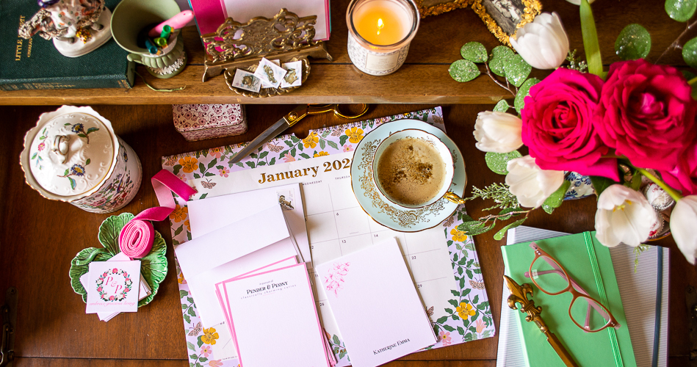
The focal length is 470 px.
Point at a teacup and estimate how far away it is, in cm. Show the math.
Position in the image: (413, 169)
Edge pixels: (376, 149), (462, 200)
Apparent size = sqrt((462 - 376)^2 + (200 - 149)^2) = 100 px
Real size: about 11.9 cm
Depth = focal length * real size / apparent size = 470 * 11.9 / 100 = 55.9 cm
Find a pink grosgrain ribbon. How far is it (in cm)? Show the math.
Position in the image: (142, 223)
Edge pixels: (125, 255), (178, 177)
Apparent size = sqrt((178 - 125)^2 + (255 - 177)^2) = 94 px
Real size: about 11.0 cm
Depth = focal length * real size / apparent size = 470 * 11.0 / 94 = 55.0 cm
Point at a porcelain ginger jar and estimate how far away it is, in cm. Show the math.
Position in the image: (80, 160)
Edge pixels: (27, 132), (136, 192)
Apparent size = sqrt((136 - 27)^2 + (192 - 132)^2) = 124 px
Real size: about 13.2 cm
Depth = focal length * real size / apparent size = 470 * 13.2 / 124 = 50.0 cm
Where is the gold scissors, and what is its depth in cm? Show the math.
Position in the image: (292, 121)
Edge pixels: (230, 161), (364, 103)
Apparent size = sqrt((364 - 230)^2 + (161 - 103)^2) = 146 px
Real size: about 18.0 cm
Depth = focal length * real size / apparent size = 470 * 18.0 / 146 = 57.9 cm
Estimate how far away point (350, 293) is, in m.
0.57
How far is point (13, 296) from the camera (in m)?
0.57
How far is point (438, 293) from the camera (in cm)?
57.2
